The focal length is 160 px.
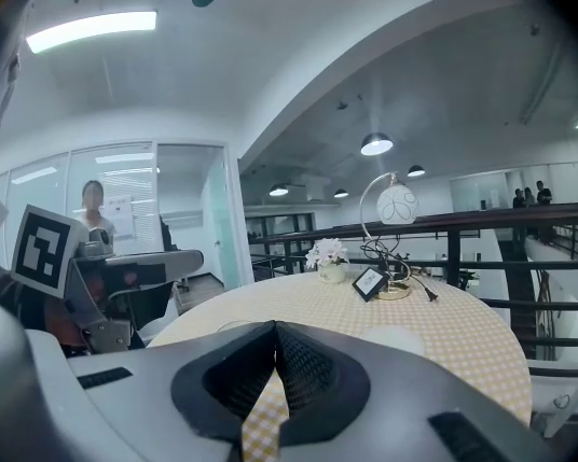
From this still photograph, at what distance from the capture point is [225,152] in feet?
6.540

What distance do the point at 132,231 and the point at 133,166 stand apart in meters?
0.731

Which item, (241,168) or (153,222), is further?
(241,168)

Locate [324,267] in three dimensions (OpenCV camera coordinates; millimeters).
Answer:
(148, 153, 671)

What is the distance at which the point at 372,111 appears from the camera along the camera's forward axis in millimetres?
2424

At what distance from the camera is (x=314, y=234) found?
1.258 meters

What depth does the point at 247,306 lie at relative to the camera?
1.796 feet

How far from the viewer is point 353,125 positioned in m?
2.838

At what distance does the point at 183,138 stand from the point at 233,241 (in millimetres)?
1475

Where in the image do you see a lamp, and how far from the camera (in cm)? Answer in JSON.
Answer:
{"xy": [396, 205], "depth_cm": 43.1}

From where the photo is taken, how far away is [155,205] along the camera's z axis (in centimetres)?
148.3

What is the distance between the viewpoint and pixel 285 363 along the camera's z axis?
8.2 cm

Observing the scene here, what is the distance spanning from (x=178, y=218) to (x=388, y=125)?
5190 millimetres

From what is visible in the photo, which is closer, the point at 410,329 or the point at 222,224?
the point at 410,329

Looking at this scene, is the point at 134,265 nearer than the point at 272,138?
Yes

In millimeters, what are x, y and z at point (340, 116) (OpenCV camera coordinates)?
(928, -2052, 2600)

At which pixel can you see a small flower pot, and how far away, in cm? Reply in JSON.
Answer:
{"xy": [331, 256], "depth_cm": 63.5}

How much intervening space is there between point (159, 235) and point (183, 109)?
5.472 ft

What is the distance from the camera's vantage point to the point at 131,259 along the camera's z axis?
0.370ft
